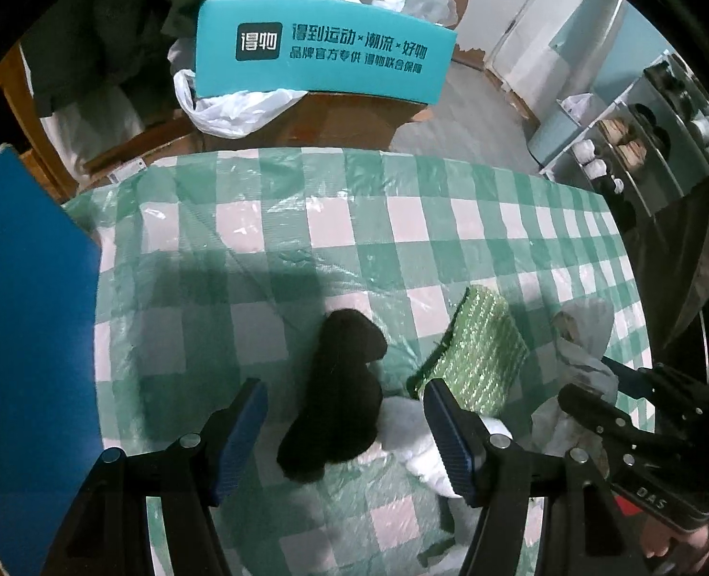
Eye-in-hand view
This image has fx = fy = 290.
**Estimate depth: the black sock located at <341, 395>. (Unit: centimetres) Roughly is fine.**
Looks like 13 centimetres.

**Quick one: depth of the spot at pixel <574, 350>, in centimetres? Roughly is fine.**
Estimated at 14 centimetres.

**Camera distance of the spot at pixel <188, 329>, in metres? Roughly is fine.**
Its depth is about 0.14 metres.

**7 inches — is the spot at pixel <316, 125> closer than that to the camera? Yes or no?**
No.

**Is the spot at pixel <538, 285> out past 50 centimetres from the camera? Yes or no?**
No.

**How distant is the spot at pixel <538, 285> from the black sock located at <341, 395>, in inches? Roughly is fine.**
I get 9 inches.

